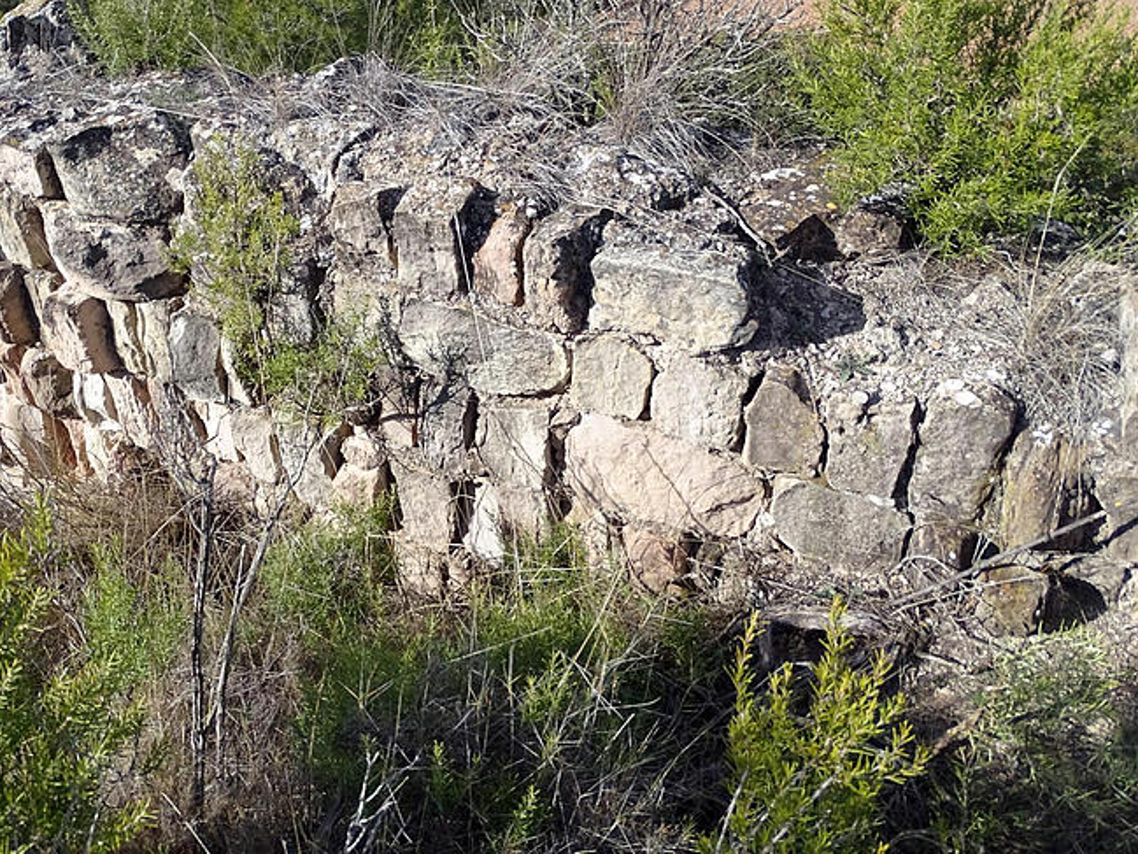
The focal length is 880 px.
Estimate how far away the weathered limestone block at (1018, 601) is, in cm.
248.0
